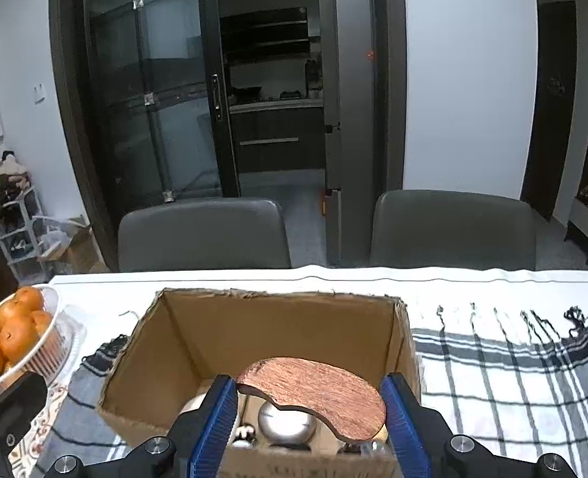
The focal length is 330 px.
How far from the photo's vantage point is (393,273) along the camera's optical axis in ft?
1.829

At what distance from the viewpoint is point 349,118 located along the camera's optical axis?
56.93 inches

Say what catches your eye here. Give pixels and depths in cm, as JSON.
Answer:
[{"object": "grey checked cloth", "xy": [517, 383], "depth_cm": 32.5}, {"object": "open cardboard box", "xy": [175, 356], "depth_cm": 32.0}]

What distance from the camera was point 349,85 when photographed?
4.508 feet

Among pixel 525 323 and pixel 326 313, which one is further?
pixel 525 323

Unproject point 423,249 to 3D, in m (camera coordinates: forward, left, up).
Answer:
(0.593, -0.245, -0.015)

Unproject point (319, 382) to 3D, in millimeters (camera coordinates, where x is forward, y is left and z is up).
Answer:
(102, -8, -47)

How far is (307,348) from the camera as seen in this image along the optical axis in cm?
31.5

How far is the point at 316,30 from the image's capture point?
2.779 m

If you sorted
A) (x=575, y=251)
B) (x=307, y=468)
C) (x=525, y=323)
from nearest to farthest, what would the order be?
(x=307, y=468) < (x=525, y=323) < (x=575, y=251)

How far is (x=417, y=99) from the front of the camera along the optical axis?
1146 mm

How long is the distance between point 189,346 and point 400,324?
23.0cm

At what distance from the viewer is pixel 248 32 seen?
2.819 m

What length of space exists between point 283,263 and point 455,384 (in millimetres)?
363

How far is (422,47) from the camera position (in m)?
1.041

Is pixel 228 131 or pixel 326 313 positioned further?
pixel 228 131

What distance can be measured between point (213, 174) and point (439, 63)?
109.7cm

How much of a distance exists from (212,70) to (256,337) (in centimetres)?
127.5
